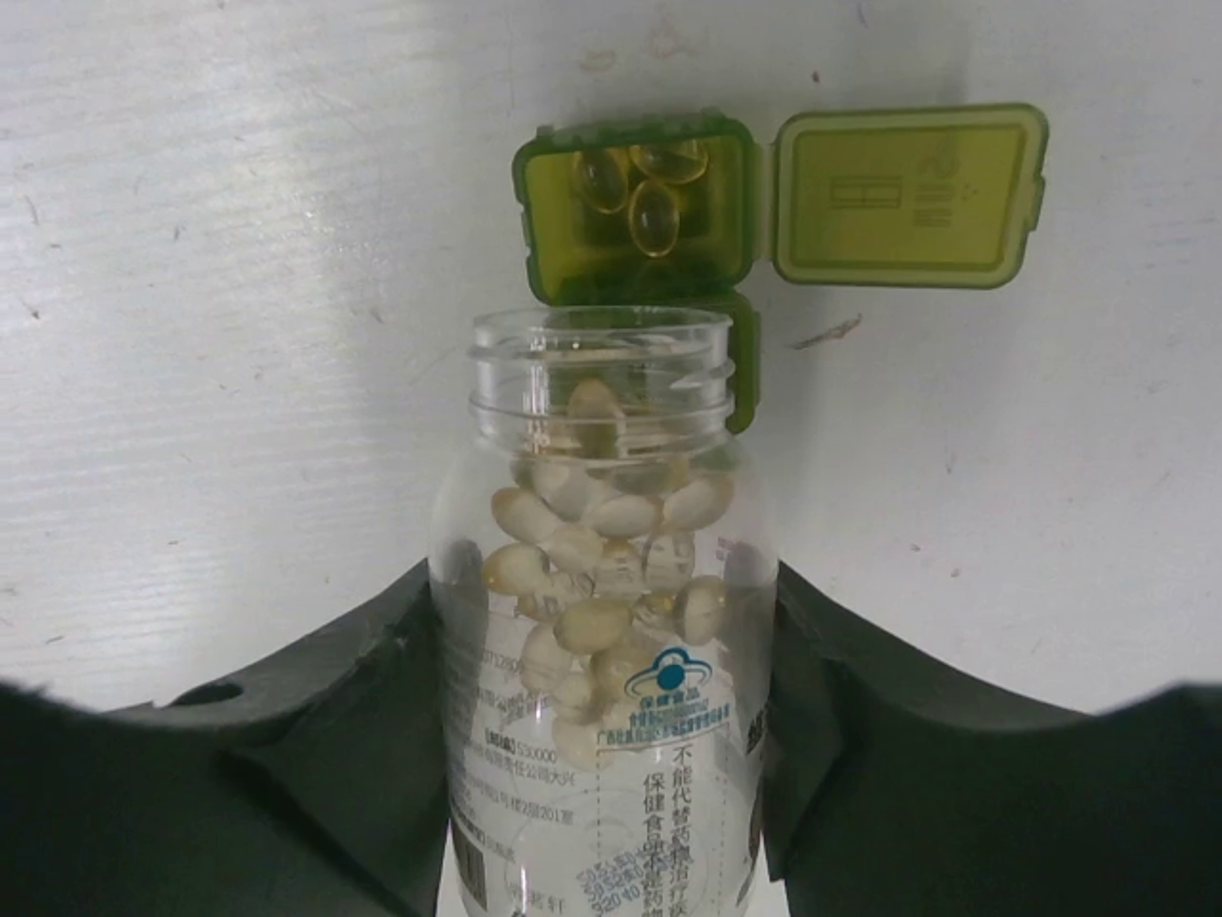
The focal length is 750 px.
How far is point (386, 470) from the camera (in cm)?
17.5
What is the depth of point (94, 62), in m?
0.127
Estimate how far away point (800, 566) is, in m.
0.200
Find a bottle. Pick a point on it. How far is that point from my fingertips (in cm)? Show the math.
Where the fingertips would meet: pixel (606, 552), depth: about 14.9 cm
Bottle: pixel (604, 562), depth: about 9.2 cm
Ahead = object depth - fingertip depth = 9.2 - 14.9 = -5.7 cm
Right of the fingertips: about 0.0 cm
Down from the fingertips: about -0.5 cm
Straight-line distance = sqrt(ahead^2 + right^2 + down^2) = sqrt((-5.7)^2 + 0.0^2 + (-0.5)^2) = 5.7 cm
